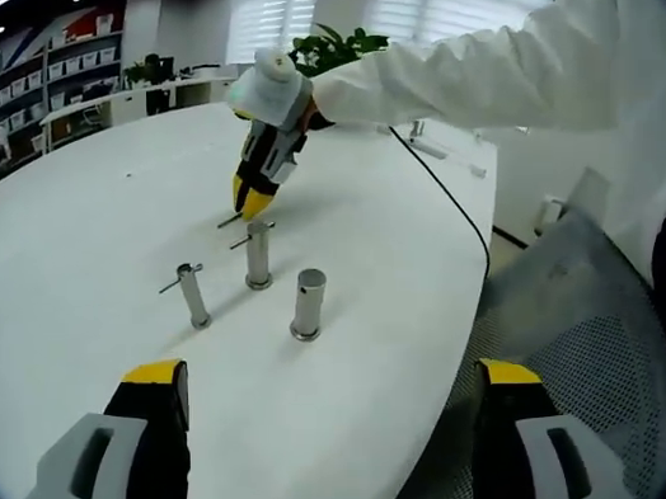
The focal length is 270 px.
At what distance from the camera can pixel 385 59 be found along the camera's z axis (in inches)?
9.60

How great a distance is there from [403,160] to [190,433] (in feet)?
2.28

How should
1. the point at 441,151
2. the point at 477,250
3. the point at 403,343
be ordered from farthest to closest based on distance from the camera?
the point at 441,151
the point at 477,250
the point at 403,343

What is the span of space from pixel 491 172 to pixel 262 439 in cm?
99.2

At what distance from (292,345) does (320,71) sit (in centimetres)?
79.7

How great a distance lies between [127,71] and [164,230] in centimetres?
327.6

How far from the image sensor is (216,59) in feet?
10.51

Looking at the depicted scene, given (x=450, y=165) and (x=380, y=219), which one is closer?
(x=380, y=219)

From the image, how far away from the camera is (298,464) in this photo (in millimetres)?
135

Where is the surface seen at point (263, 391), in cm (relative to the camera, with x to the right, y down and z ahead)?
(-5.0, 10.5, 17.4)

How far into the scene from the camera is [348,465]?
13.9cm

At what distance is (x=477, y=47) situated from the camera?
0.20 m

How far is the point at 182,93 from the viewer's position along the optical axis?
2.76m

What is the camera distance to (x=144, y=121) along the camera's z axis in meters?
0.73

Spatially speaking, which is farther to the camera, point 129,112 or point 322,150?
point 129,112

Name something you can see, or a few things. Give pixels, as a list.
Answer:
- grey mesh chair (596,357)

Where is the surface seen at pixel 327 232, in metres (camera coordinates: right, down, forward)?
(-0.007, -0.021, 0.344)

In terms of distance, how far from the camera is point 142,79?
2043 mm
